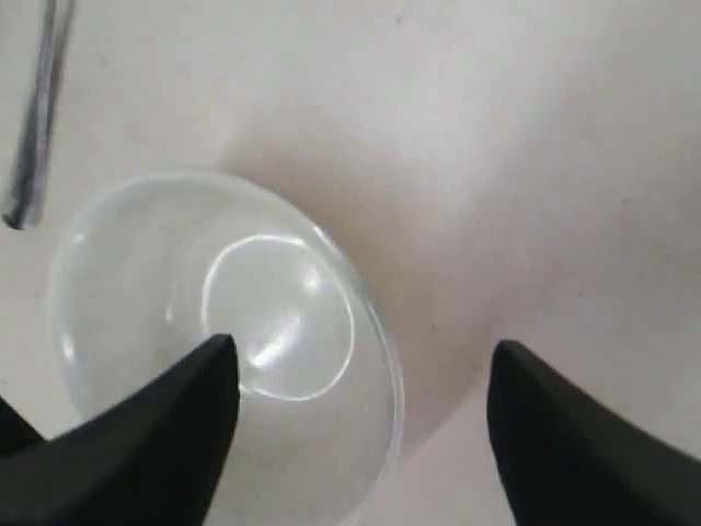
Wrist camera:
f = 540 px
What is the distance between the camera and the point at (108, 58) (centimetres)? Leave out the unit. 21.5
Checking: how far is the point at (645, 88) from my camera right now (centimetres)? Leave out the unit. 15.7
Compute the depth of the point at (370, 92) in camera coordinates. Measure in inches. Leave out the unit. 7.3
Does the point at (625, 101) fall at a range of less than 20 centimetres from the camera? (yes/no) Yes
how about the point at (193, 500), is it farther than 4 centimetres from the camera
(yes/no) Yes
